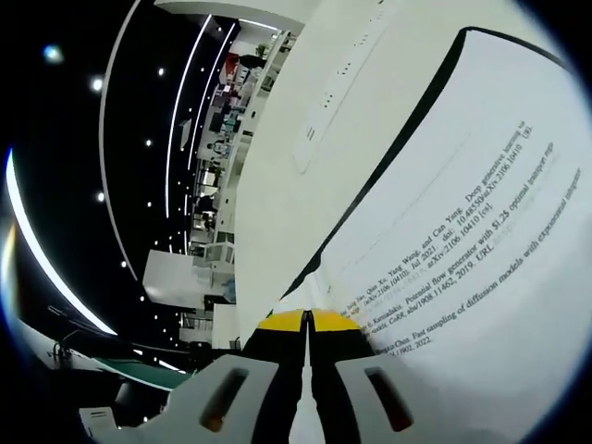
Operator: Given the spot at column 306, row 151 and the printed page near column 462, row 240, return the one closer to the camera. Format: JSON
Robot: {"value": "printed page near column 462, row 240"}
Operator: Less than 200 cm between the lens and the spot at column 166, row 168? Format: JSON
Robot: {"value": false}
Operator: So how far away from us is the spot at column 282, row 248 in this picture? Measure in cm. Format: JSON
Robot: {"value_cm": 24.8}
Operator: Please tell me the depth of the spot at column 176, row 260 as seen from the camera. Measure in cm. Format: JSON
Robot: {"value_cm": 378.7}
